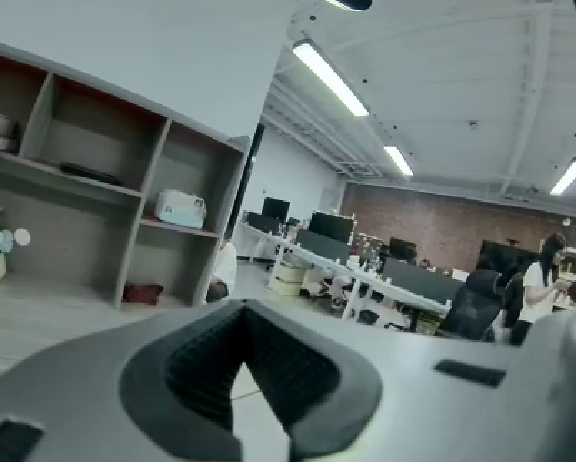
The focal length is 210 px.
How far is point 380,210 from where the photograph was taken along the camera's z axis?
519.0cm

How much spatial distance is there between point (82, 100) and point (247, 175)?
139.35 inches

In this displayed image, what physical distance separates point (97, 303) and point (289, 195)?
4.305 metres

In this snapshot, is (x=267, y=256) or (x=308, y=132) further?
(x=267, y=256)

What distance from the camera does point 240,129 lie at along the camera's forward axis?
0.698 m

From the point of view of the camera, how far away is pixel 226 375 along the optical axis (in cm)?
9.6

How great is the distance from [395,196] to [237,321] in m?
5.621

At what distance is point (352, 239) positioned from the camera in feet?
8.463

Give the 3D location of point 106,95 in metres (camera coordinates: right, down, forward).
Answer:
(-0.396, -0.301, 0.312)

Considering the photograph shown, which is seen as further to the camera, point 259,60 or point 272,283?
point 272,283

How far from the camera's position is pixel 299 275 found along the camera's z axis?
3.221 meters

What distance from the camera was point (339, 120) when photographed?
3.338m

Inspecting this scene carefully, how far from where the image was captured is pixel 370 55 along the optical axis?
1.755 meters

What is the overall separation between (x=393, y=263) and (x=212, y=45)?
225.5 cm

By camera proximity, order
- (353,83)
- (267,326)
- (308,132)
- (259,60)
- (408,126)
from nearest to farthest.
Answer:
(267,326), (259,60), (353,83), (408,126), (308,132)

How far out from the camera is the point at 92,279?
46.9cm

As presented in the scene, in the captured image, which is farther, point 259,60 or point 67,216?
point 259,60

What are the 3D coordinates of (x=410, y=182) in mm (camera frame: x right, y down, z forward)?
(2865, -1034, 4763)

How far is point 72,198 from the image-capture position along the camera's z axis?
1.248ft

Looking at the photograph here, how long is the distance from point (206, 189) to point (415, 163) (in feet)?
16.005

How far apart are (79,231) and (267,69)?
876 millimetres

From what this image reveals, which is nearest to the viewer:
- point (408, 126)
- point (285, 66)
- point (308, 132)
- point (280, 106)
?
point (285, 66)

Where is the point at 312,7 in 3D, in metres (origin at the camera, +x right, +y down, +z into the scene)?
(0.323, -1.853, 1.292)
